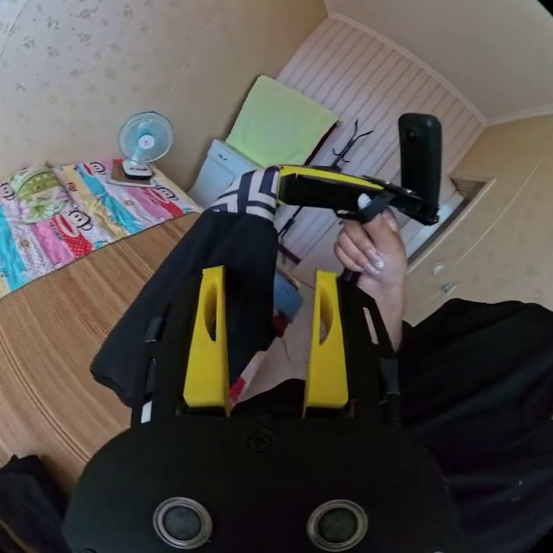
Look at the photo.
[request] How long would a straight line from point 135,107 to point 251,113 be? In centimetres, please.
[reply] Around 156.3 cm, point to point.
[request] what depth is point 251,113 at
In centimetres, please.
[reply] 224.1 cm, roughly.
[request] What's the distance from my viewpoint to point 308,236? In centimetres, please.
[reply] About 292.7 cm.
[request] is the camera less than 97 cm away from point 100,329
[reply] Yes
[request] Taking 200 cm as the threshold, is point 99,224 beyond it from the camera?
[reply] No
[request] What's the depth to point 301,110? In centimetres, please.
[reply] I'd say 207.5 cm.
